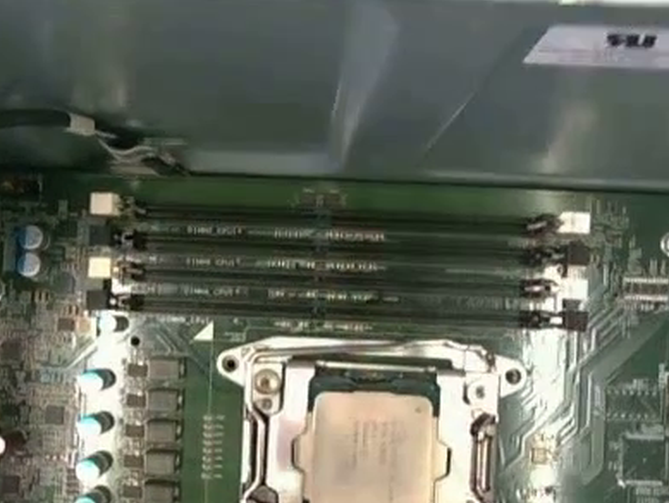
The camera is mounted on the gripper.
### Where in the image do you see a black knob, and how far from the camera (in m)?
No black knob in view, so I can't say.

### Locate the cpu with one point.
372,448

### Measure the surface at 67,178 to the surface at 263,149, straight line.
0.073 m.

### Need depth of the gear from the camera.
I don't see any gear in this image.

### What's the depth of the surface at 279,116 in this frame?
0.175 m.

